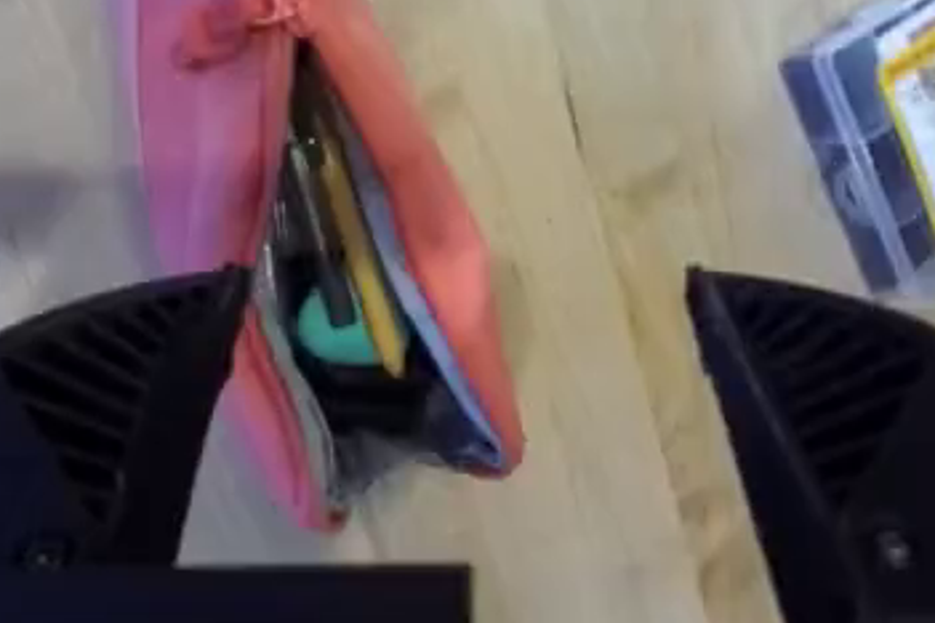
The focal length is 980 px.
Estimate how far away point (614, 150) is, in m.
0.419
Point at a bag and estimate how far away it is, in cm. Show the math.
Location: (302, 190)
Opposite edges: (157, 247), (422, 122)
Size in pixels = √((422 − 157)² + (247 − 122)²) = 293 px
Physical size ≈ 9.9 cm
Distance = focal length × physical size / size in pixels = 980 × 9.9 / 293 = 33.1 cm
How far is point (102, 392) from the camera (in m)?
0.144
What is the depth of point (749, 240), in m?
0.448
